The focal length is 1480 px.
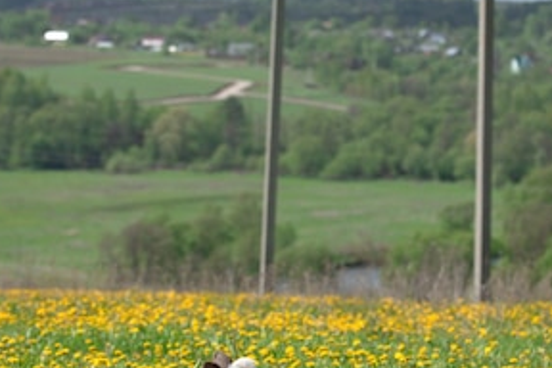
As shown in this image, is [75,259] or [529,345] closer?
[529,345]

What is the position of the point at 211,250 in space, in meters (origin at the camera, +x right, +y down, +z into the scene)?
(-3.01, 3.11, 69.90)

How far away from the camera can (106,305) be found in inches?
707

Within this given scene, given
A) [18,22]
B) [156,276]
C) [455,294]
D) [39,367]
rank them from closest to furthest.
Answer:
[39,367]
[455,294]
[156,276]
[18,22]

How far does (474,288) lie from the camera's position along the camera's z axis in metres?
23.9

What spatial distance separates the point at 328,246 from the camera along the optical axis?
72.0 meters

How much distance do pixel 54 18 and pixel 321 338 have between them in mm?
52274

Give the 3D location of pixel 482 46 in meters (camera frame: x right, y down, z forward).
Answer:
(3.56, -2.37, 25.33)

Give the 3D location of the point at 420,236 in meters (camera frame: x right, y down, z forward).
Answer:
(6.88, 2.51, 70.09)

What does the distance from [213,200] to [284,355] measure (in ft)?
217

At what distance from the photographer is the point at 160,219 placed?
2973 inches

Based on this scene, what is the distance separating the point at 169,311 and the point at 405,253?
51.3m

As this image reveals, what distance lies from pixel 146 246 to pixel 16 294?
5094 cm

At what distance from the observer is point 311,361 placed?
13.1m

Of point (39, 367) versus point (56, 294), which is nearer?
point (39, 367)

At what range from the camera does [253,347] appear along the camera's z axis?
13.8 m

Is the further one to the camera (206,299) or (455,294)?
(455,294)

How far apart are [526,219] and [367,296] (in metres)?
53.1

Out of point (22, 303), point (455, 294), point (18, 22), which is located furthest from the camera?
point (18, 22)

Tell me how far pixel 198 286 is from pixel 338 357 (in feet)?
42.3

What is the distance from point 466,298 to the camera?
75.0 ft

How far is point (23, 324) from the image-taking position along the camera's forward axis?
15631 millimetres

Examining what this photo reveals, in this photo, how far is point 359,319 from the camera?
55.2ft
